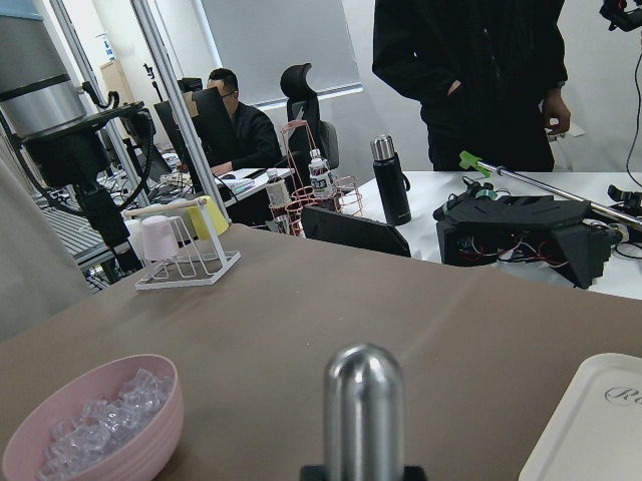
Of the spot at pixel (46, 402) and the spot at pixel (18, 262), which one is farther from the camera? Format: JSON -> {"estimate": "spot at pixel (18, 262)"}
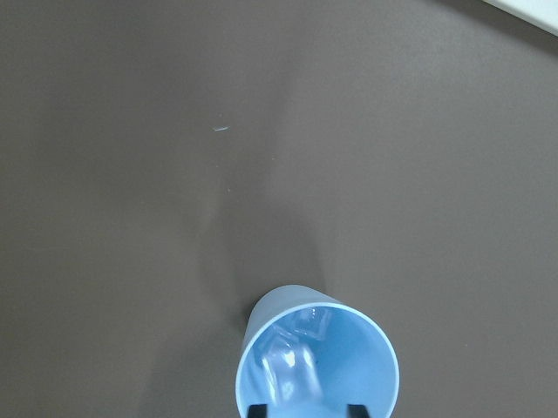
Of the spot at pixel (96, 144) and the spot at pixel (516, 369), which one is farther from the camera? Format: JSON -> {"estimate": "spot at pixel (516, 369)"}
